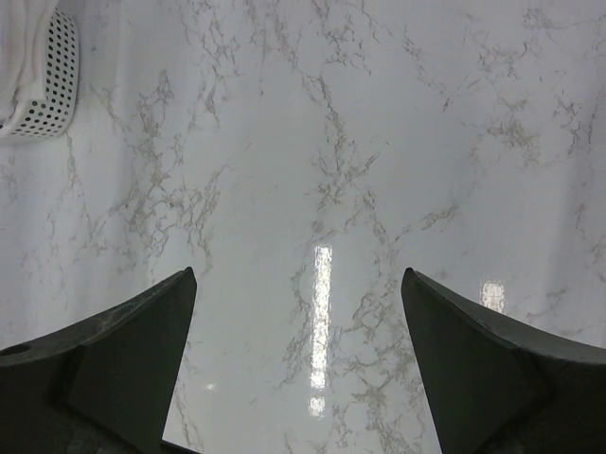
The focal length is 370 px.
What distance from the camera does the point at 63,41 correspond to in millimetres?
522

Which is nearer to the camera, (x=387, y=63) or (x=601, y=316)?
(x=601, y=316)

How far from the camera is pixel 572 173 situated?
1.012 feet

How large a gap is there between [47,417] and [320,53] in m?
0.41

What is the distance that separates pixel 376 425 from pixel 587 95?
0.35 metres

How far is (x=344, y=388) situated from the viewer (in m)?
0.38

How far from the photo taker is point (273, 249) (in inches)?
16.36

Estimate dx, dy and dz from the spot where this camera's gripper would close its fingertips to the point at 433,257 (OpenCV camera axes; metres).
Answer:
(0.126, 0.007, 0.200)

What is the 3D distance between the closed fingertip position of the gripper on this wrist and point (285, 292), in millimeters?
264

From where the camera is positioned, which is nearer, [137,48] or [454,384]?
[454,384]

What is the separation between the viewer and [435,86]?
0.35 metres

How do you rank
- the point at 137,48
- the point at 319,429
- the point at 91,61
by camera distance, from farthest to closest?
the point at 91,61 → the point at 137,48 → the point at 319,429

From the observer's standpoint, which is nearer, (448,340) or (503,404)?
(503,404)

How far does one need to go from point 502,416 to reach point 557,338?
2.3 centimetres

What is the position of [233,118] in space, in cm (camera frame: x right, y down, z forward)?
(-8.2, -13.2, 44.5)

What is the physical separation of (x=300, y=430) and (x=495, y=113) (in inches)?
14.62

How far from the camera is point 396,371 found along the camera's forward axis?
1.173 ft

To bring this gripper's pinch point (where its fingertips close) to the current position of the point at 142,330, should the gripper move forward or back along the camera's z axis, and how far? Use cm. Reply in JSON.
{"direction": "back", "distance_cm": 4.7}

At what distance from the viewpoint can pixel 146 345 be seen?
0.343ft

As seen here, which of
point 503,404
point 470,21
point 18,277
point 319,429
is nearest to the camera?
point 503,404

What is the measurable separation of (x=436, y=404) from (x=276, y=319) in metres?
0.31

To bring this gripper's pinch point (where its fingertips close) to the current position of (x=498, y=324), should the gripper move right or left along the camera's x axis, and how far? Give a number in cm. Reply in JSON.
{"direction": "right", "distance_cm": 5.1}

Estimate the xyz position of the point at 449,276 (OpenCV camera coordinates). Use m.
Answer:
(0.137, 0.045, 0.342)

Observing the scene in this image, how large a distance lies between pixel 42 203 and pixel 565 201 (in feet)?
2.26

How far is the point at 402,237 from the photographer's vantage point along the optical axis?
14.20 inches

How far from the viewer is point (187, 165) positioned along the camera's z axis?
1.538ft

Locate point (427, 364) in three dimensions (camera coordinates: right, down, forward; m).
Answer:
(0.042, 0.045, 0.122)
